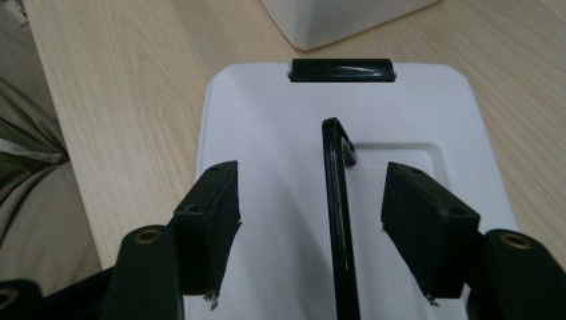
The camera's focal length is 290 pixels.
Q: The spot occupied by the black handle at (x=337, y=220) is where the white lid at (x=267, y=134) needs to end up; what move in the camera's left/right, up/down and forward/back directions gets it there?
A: 3.2 cm right, 4.2 cm down and 5.4 cm back
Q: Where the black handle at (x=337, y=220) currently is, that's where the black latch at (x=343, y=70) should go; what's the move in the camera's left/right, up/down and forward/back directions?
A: 1.7 cm left, 8.6 cm down and 6.8 cm back
